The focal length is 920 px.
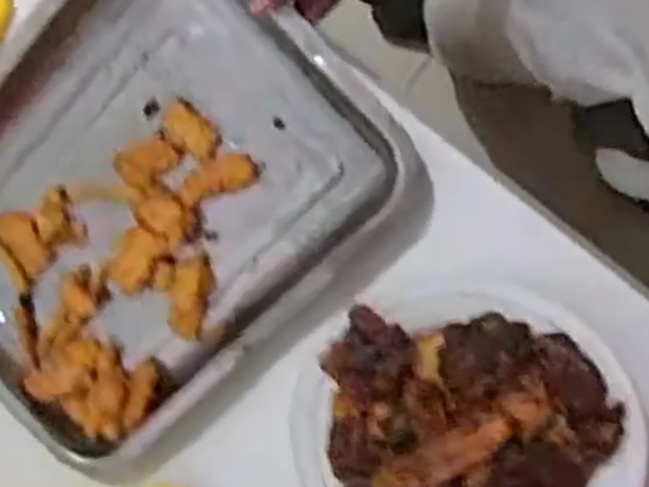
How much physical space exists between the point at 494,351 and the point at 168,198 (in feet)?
0.785

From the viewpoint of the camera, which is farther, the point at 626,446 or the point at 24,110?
the point at 24,110

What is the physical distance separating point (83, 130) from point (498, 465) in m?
0.362

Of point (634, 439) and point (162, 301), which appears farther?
point (162, 301)

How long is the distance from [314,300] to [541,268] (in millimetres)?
144

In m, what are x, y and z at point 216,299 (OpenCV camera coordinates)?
(-0.077, 0.039, 0.647)

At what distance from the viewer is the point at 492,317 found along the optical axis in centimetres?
58.6

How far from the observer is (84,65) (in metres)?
0.636

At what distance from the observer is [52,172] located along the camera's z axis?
0.656m

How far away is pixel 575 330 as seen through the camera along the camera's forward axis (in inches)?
23.03

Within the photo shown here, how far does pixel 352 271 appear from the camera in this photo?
604mm

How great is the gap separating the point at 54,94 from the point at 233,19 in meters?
0.141

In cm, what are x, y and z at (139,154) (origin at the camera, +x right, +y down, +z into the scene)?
(-13.0, -6.2, 64.3)

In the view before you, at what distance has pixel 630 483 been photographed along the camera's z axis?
1.883ft

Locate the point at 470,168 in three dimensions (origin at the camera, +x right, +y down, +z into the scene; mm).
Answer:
(90, -46, 592)

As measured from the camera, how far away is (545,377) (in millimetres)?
581

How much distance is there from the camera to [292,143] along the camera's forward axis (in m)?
0.624

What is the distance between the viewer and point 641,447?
22.57 inches

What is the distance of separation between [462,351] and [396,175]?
0.382ft

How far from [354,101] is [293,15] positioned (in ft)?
0.204

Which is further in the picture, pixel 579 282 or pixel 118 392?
pixel 118 392
